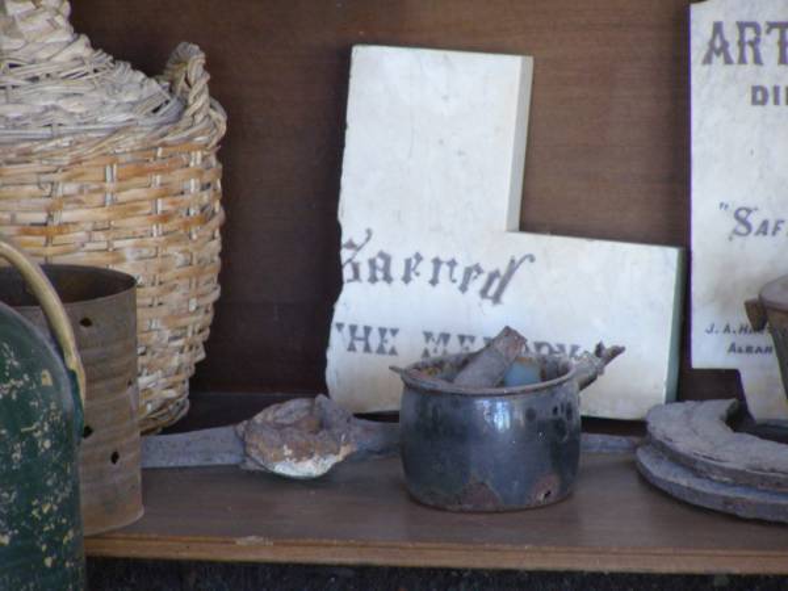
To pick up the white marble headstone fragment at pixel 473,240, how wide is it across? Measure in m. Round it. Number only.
0.4
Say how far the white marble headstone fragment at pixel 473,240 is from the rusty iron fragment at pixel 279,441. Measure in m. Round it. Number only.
0.3
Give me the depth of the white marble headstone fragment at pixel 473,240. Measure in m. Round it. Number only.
2.2
